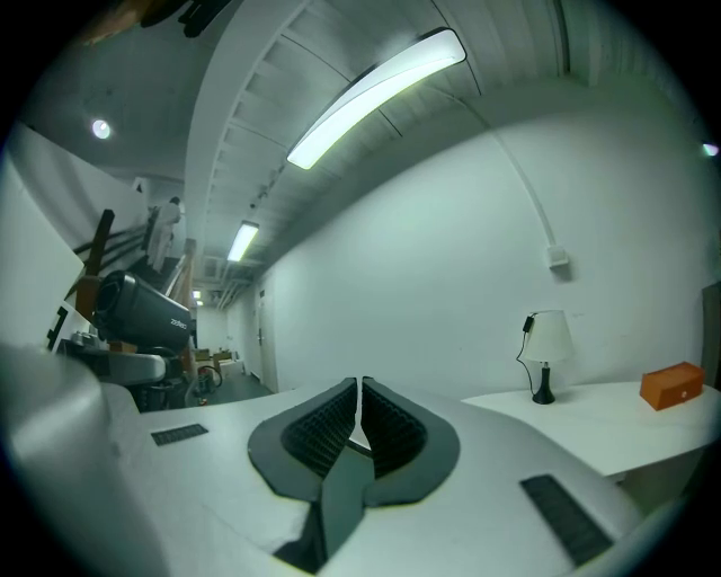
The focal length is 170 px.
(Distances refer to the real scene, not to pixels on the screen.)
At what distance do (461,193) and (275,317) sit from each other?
2.540 meters

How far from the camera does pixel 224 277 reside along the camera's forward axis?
10.307 ft

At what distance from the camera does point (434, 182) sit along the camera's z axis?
2.985 ft

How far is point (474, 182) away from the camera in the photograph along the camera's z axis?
2.447 feet

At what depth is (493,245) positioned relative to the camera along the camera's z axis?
2.270 feet

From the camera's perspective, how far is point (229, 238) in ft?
7.419

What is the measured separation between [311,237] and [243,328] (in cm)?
349.9

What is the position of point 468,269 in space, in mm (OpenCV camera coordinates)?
(542, -104, 775)

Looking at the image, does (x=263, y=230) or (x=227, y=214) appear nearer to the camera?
(x=227, y=214)

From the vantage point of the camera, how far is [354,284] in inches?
51.06

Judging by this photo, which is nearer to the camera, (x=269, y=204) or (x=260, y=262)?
(x=269, y=204)

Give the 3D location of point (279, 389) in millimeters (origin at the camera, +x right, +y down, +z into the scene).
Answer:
(-1182, 1449, 2159)

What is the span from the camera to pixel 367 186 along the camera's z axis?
128.5 centimetres

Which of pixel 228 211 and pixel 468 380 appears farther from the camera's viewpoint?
pixel 228 211

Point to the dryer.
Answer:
(141, 312)

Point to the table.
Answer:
[614,427]

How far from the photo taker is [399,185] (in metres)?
1.081

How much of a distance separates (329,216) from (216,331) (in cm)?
534.3

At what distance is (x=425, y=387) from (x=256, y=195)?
2.317 metres
